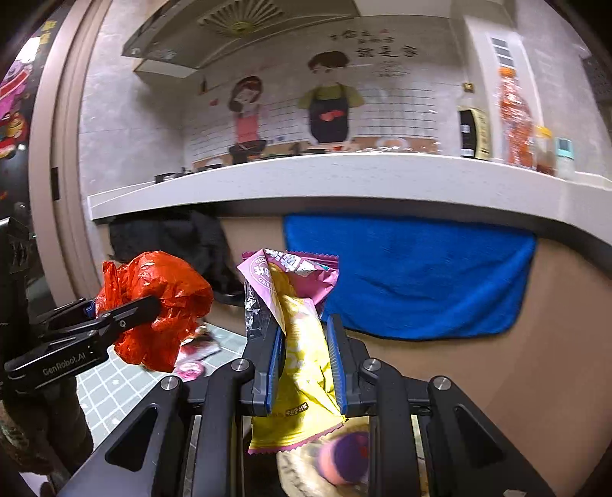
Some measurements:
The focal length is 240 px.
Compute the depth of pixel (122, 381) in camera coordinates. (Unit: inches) 12.0 inches
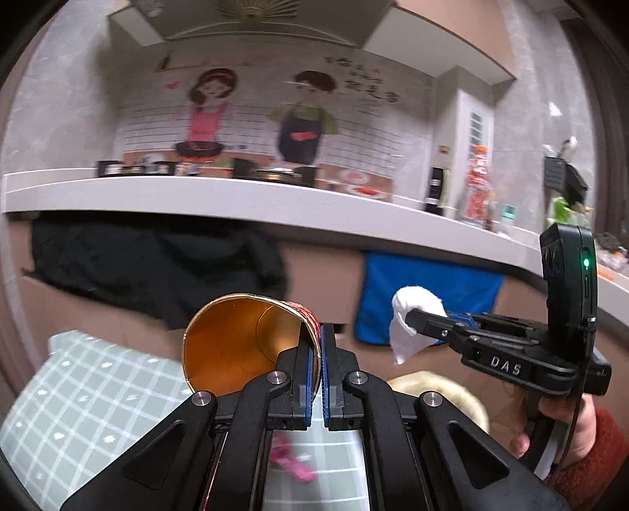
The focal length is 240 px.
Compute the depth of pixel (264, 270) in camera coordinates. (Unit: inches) 12.9 inches
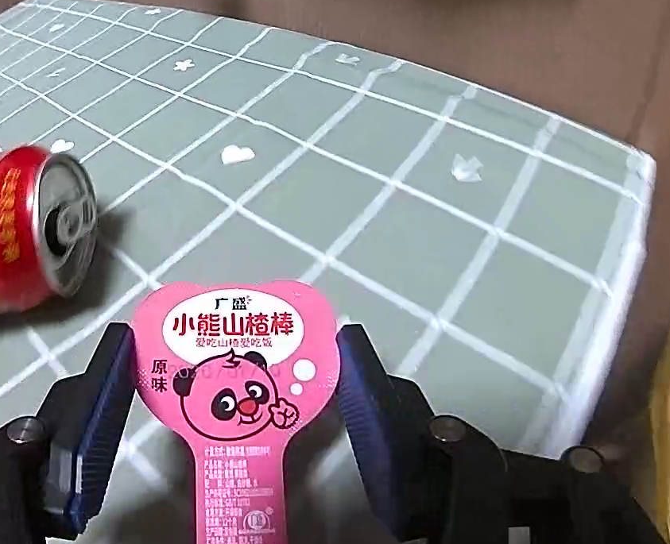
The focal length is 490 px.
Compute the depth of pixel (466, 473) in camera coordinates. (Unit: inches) 2.9 inches
